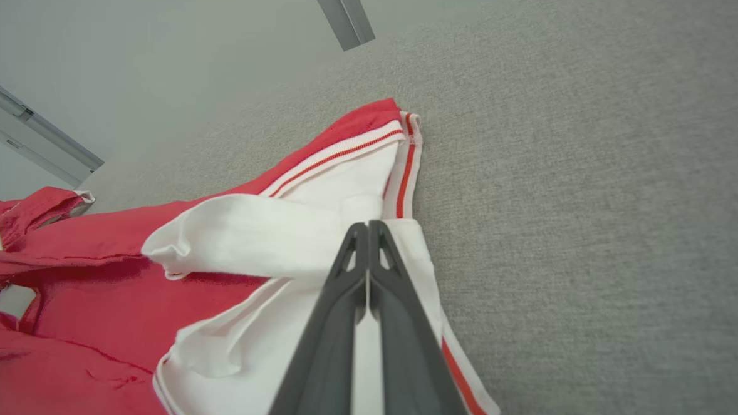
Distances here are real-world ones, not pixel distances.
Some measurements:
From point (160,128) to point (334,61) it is 79.4 centimeters.
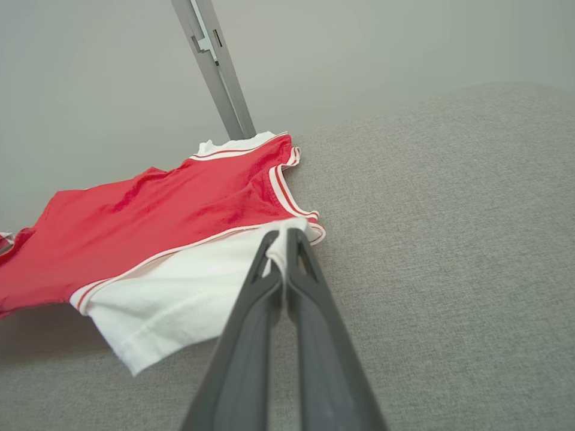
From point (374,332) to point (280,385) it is 7.3 centimeters.
